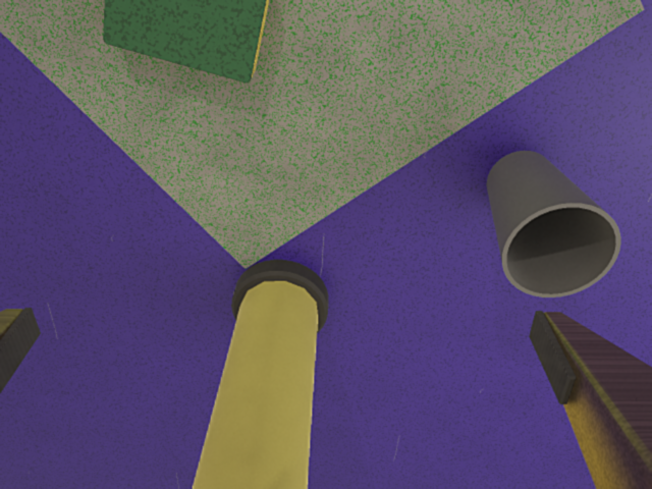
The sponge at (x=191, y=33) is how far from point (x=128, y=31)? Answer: 4.2 cm
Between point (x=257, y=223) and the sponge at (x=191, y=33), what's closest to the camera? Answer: The sponge at (x=191, y=33)
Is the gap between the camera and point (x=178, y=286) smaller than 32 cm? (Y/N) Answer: N
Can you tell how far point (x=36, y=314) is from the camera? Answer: 54.7 cm
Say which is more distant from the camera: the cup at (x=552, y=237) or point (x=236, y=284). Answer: Point (x=236, y=284)
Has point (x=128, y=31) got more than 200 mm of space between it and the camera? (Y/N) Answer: Y
